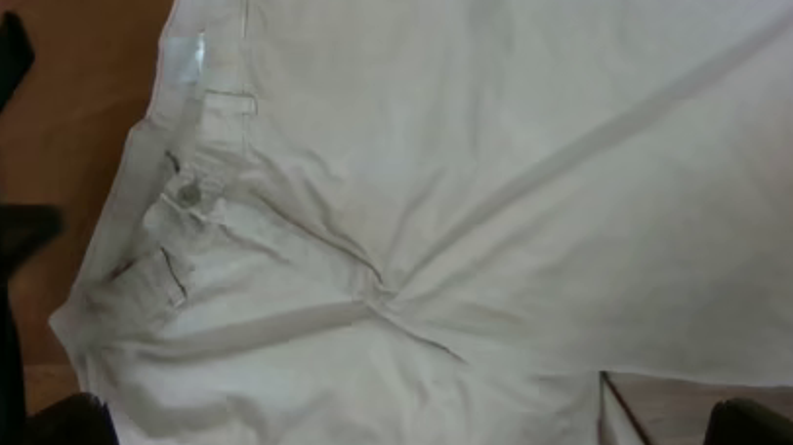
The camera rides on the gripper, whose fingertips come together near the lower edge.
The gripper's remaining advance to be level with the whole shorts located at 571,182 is 290 mm.
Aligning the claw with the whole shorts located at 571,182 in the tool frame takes 99 mm right and 83 mm down.
